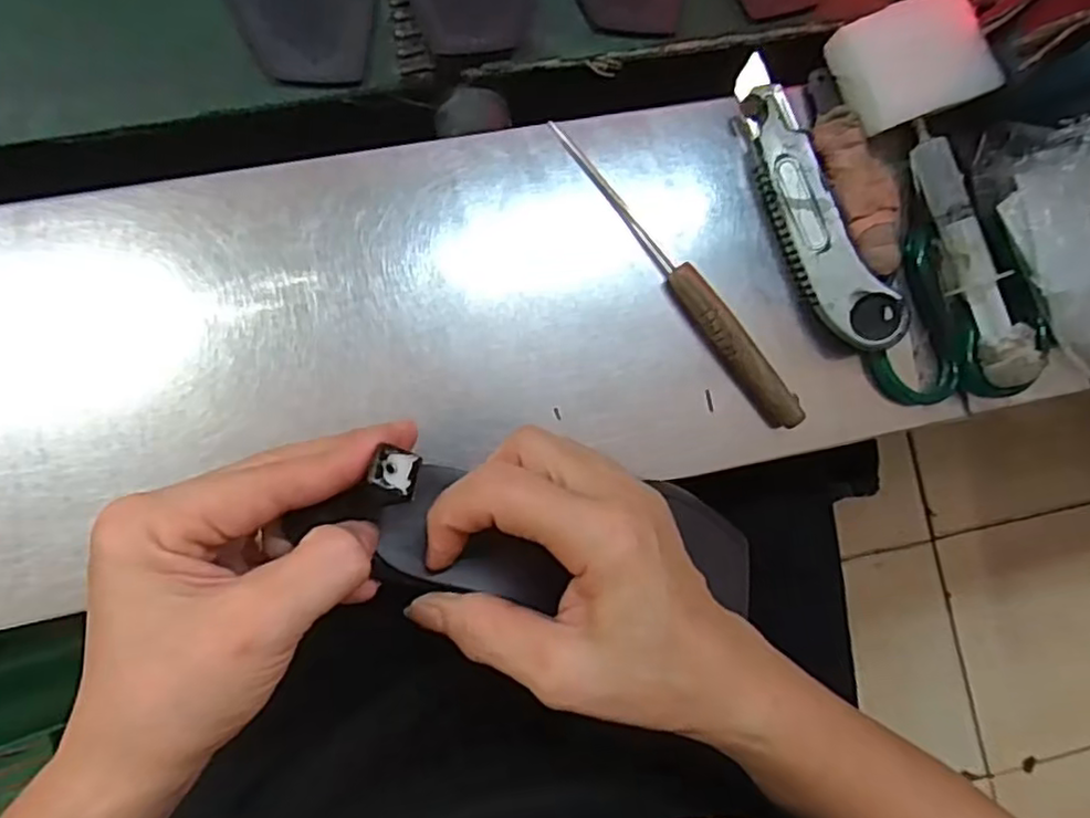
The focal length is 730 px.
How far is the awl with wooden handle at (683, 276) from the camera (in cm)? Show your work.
Opposite edges: (552, 121), (785, 428)
Actual size parallel to the image plane ≈ 19.9 cm
Size in pixels = √((785 - 552)² + (428 - 121)²) = 385 px
Depth = focal length · actual size / size in pixels = 730 · 19.9 / 385 = 37.7 cm
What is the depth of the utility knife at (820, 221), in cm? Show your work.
Opposite edges: (741, 98), (886, 349)
Actual size parallel to the image plane ≈ 15.0 cm
Size in pixels = √((886 - 741)² + (349 - 98)²) = 290 px
Depth = focal length · actual size / size in pixels = 730 · 15.0 / 290 = 37.8 cm
